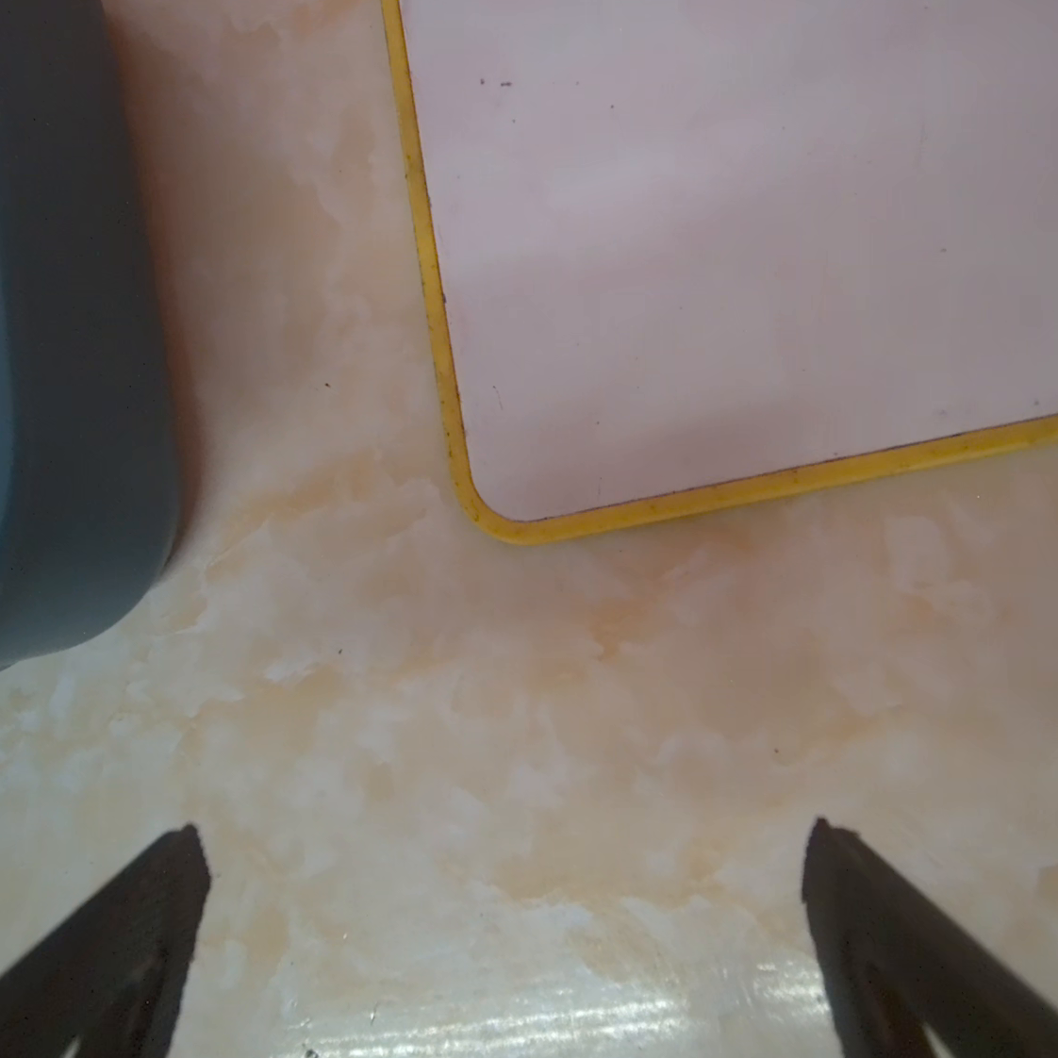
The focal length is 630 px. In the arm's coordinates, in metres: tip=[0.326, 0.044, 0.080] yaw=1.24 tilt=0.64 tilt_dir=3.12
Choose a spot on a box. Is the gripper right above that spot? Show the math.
Box: pixel (59, 356)
Going straight down, the gripper lands at: (556, 767)
Error right in the picture ≈ -0.101 m
Error up in the picture ≈ 0.088 m
Picture right, in the arm's axes = (cos(yaw), sin(yaw)) = (cos(1.24), sin(1.24)) = (0.325, 0.946)
Picture up, in the arm's axes = (-sin(yaw), cos(yaw)) = (-0.946, 0.325)
Move = error right × picture right + error up × picture up = -0.101 × (0.325, 0.946) + 0.088 × (-0.946, 0.325) = (-0.116, -0.067) m
Target = tip + move = (0.326, 0.044) + (-0.116, -0.067) = (0.210, -0.023) m
Length of the move = √((-0.116)² + (-0.067)²) = 0.134 m
Lined up (within 0.02 m)? 0.134 ≥ 0.02, so no
